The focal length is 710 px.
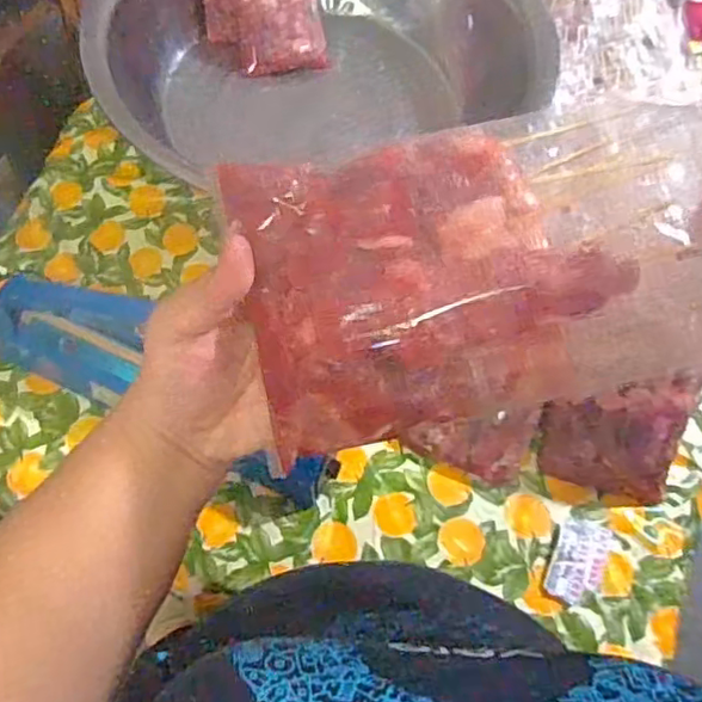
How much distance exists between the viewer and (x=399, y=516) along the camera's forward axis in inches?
30.10

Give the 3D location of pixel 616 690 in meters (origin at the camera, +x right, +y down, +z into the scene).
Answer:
(0.089, 0.116, 0.279)

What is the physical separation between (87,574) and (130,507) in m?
0.035

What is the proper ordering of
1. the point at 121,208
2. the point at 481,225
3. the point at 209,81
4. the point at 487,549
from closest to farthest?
the point at 481,225 → the point at 487,549 → the point at 121,208 → the point at 209,81

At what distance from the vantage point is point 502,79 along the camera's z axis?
3.137 feet

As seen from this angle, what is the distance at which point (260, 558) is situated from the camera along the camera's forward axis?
0.721 metres

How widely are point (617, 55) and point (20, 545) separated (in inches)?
38.76

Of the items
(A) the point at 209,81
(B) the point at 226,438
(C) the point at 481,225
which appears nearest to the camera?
(C) the point at 481,225

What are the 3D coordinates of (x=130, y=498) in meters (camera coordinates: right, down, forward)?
(-0.106, 0.068, 0.333)

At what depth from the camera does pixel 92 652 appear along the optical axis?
334 mm

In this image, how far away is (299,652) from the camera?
0.278 meters

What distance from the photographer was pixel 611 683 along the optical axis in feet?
0.924

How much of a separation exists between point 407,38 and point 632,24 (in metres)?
0.317

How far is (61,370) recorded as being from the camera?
73.5 centimetres

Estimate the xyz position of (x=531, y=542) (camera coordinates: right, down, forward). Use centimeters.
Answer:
(17.6, 18.8, 77.9)

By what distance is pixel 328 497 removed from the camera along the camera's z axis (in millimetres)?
756

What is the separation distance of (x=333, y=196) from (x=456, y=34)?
0.764 m

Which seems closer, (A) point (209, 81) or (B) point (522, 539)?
(B) point (522, 539)

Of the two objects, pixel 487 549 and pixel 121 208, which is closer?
pixel 487 549

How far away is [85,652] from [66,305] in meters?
0.446

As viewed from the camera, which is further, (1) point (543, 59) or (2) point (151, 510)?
(1) point (543, 59)

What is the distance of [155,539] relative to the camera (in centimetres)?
34.5

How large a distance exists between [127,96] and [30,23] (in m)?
0.317
